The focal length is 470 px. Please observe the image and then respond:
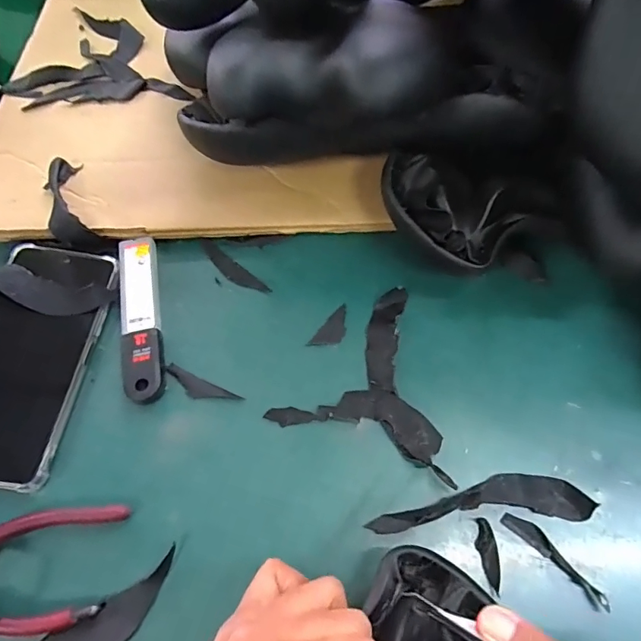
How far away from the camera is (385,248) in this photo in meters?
0.360

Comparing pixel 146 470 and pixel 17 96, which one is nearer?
pixel 146 470

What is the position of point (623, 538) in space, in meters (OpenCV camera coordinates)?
(0.172, 0.124, 0.269)

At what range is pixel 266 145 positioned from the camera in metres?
0.331

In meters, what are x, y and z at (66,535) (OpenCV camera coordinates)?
(-0.154, 0.130, 0.288)

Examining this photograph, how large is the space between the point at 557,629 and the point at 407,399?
148 mm

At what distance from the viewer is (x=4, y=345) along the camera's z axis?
1.048 ft

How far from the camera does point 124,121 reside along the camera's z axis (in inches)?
16.64

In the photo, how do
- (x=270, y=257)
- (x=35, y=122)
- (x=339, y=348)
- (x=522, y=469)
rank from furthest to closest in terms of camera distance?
1. (x=35, y=122)
2. (x=270, y=257)
3. (x=339, y=348)
4. (x=522, y=469)

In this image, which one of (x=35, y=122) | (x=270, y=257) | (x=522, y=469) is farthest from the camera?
(x=35, y=122)

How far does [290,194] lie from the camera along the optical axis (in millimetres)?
380

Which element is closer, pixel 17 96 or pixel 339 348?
pixel 339 348

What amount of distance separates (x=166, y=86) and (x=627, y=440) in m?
0.468

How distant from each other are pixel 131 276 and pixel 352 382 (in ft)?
0.595

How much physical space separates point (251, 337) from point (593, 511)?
0.237m

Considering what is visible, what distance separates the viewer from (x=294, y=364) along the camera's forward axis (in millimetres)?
326

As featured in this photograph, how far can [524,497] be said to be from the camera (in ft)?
0.916

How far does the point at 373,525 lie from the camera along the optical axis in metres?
0.276

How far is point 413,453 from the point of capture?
0.952 feet

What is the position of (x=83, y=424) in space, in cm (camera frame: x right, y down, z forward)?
(-15.6, 6.9, 31.3)

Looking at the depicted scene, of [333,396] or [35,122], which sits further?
[35,122]

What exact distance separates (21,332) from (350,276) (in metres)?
0.232

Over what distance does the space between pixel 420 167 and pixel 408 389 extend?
0.488 ft
